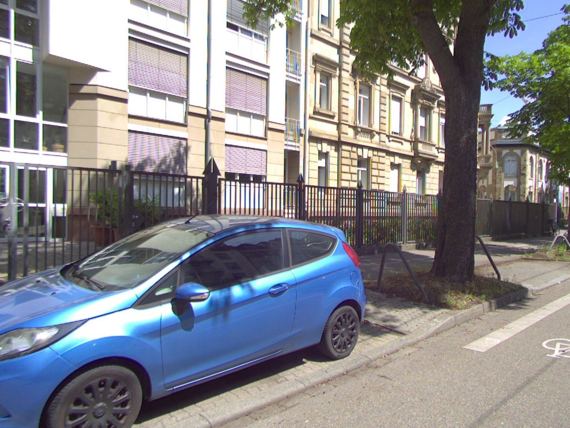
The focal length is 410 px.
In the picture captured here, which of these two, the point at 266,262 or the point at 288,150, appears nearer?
the point at 266,262

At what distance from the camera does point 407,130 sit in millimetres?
24791

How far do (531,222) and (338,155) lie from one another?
39.5 feet

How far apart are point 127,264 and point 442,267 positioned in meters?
5.82

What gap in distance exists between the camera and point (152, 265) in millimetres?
3323

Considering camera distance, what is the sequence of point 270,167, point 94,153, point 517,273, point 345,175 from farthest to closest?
point 345,175 > point 270,167 > point 94,153 > point 517,273

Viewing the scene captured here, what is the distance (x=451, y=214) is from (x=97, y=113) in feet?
35.6

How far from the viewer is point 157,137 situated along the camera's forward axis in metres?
14.3

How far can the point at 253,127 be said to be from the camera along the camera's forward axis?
17.2 m

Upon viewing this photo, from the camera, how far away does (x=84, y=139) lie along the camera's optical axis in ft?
42.2

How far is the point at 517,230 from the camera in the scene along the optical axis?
70.7 ft

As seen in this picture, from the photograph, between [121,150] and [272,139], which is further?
[272,139]

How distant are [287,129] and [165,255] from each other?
50.5 ft

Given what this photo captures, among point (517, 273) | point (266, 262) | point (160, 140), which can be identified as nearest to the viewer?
point (266, 262)

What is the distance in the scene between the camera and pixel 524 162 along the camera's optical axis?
39.3 meters

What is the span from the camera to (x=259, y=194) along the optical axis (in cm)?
1742

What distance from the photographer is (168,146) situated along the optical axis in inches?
572

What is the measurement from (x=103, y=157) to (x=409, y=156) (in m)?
18.0

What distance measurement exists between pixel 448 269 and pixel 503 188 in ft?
123

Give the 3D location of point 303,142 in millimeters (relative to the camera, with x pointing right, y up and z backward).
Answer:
(868, 3176, -18910)

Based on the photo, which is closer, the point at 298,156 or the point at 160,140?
the point at 160,140

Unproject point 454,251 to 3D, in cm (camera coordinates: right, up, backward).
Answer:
(314, -66, -748)

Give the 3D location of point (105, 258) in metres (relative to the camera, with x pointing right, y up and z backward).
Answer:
(-1.56, -0.37, -3.60)
